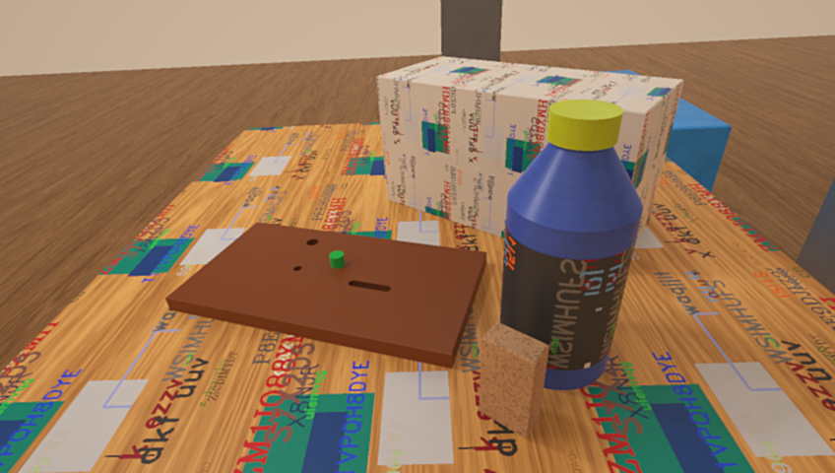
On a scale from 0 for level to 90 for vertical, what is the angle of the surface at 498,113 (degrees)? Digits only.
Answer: 90
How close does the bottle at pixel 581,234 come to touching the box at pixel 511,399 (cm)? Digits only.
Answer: 2
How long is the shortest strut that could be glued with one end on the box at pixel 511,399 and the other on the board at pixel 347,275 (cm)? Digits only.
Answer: 3
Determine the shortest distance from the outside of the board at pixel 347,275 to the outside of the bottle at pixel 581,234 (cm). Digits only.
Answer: 2
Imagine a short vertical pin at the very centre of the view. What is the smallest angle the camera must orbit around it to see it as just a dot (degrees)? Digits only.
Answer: 59
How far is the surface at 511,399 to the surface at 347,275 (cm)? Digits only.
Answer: 15
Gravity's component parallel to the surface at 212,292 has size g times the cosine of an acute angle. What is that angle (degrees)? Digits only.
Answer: 90
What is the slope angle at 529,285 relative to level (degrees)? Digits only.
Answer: 90
